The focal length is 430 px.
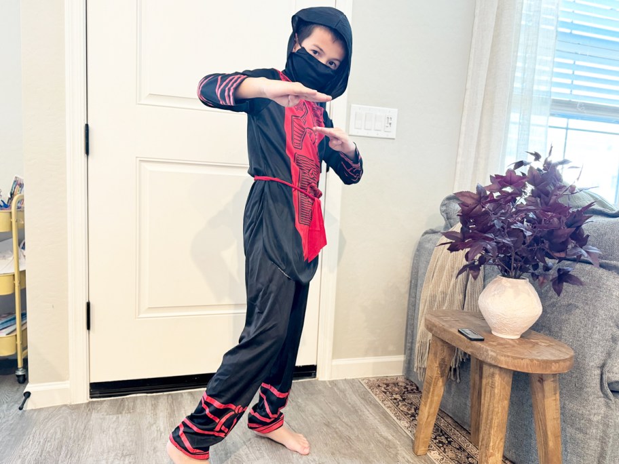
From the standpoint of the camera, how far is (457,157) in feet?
6.61

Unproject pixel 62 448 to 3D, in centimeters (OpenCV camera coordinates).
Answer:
(-77, 67, 133)

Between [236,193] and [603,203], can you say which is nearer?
[603,203]

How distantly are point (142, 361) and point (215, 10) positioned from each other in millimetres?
1384

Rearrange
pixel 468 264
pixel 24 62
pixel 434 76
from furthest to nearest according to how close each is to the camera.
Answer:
1. pixel 434 76
2. pixel 24 62
3. pixel 468 264

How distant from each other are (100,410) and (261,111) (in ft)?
4.04

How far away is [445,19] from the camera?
1.90m

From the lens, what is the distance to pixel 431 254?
1802 millimetres

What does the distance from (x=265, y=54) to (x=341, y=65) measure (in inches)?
25.6

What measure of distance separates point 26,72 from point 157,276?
2.74ft

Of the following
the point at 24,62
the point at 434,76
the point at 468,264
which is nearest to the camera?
the point at 468,264

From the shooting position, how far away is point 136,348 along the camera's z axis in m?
1.68

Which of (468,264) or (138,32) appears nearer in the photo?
(468,264)

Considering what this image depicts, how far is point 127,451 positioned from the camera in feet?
4.36

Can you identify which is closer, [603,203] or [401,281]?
[603,203]

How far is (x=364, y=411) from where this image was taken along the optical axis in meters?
1.66

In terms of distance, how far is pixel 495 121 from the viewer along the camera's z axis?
6.20 ft

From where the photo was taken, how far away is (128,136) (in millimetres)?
1596

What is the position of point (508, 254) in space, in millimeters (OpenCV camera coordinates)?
(555, 63, 1194)

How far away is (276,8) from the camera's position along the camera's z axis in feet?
5.56

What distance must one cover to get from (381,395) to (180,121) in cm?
138

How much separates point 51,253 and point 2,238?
0.55 meters

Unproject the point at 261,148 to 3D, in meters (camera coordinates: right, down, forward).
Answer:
(-0.13, -0.24, 1.20)
